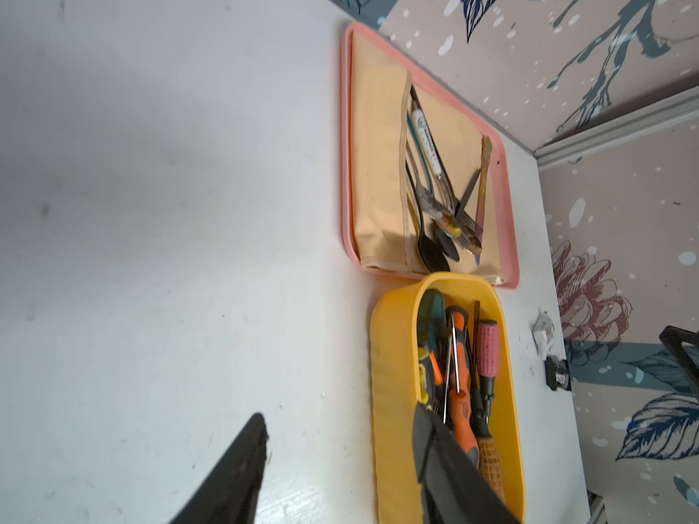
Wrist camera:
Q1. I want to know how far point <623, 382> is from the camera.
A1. roughly 63.4 centimetres

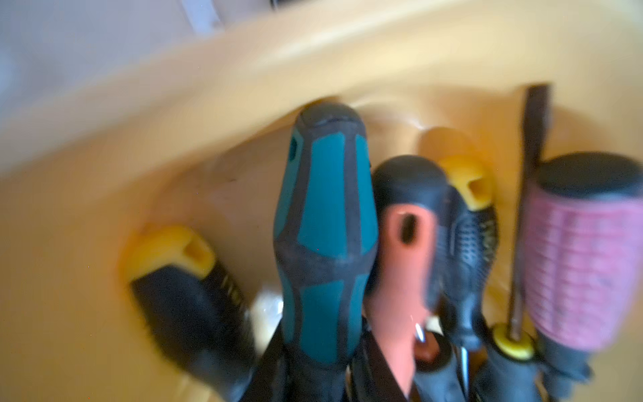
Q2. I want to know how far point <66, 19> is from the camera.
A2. roughly 6.9 centimetres

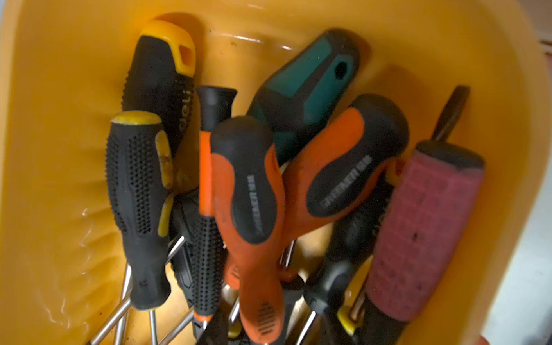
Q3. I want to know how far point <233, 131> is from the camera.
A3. roughly 8.7 centimetres

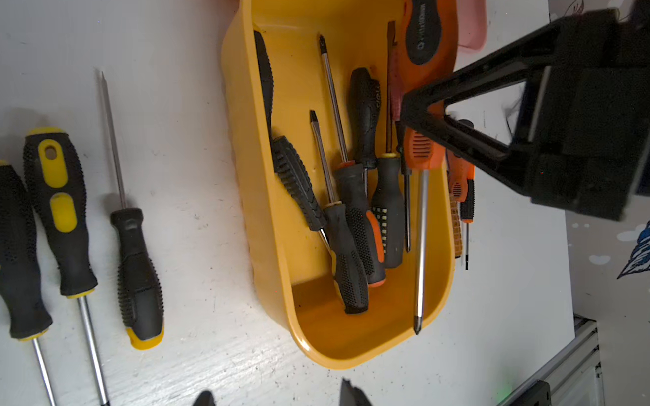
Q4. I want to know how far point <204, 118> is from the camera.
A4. roughly 22.2 centimetres

